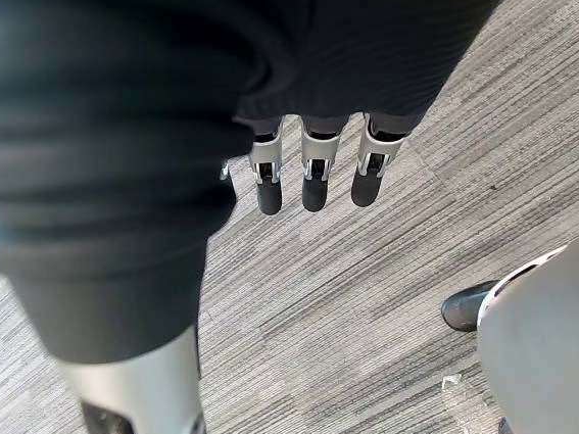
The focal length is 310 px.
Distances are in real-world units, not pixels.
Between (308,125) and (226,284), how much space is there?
0.616 metres

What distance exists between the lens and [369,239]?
59.7 centimetres

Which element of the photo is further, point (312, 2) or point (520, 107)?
point (520, 107)

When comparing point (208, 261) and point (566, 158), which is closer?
point (566, 158)

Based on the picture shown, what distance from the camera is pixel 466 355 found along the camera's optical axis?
1.663ft

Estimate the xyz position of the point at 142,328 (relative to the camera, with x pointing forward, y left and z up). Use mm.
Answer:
(54, 26, -20)

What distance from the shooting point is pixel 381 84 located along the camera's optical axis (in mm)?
77

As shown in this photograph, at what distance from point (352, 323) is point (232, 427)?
0.355 m

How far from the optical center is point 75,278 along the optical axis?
4.8 centimetres

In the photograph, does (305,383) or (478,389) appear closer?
(478,389)

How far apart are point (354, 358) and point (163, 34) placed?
0.624 metres

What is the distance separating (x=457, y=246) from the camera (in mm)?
537

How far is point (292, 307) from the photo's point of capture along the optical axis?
2.086 feet

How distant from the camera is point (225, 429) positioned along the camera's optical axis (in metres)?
0.653

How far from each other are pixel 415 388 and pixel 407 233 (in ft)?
0.902

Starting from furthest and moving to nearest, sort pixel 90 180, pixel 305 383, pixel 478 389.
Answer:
1. pixel 305 383
2. pixel 478 389
3. pixel 90 180

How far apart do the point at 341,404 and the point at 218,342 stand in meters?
0.297

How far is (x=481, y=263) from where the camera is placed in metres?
0.519

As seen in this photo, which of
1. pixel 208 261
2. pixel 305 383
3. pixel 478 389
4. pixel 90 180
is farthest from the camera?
pixel 208 261

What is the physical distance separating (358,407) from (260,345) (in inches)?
8.91

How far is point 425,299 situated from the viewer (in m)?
0.544

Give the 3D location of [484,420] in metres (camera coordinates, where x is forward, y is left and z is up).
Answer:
(0.481, -0.318, -0.331)

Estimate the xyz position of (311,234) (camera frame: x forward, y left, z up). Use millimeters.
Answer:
(643, -47, -37)
